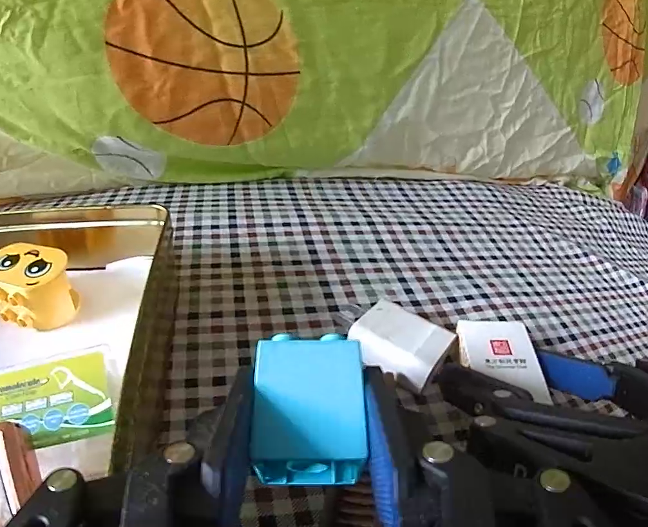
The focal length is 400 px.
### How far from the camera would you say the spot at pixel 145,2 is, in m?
0.217 m from the camera.

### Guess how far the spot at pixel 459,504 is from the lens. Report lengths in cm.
6.0 cm.

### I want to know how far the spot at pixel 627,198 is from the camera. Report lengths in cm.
The spot at pixel 627,198 sits about 57.5 cm away.

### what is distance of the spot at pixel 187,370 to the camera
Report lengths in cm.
Close to 18.3 cm.

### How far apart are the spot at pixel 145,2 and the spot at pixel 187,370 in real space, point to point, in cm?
25.3 cm

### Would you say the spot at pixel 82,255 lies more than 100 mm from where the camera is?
yep

